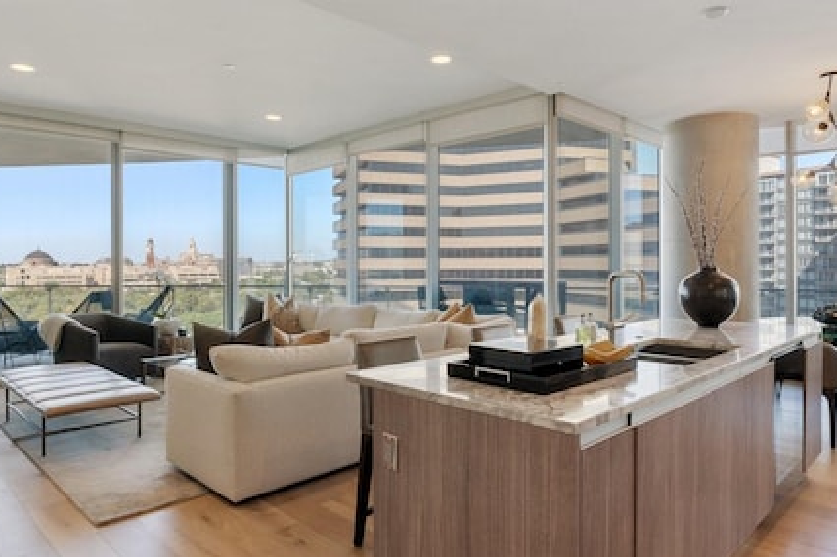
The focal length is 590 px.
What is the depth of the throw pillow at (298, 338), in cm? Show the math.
Edge pixels: (273, 336), (330, 339)
Physical size: about 36.8 cm
Size in pixels = sqrt((330 - 273)^2 + (339 - 336)^2) = 57 px
Depth = focal length * physical size / size in pixels = 590 * 36.8 / 57 = 380.9 cm
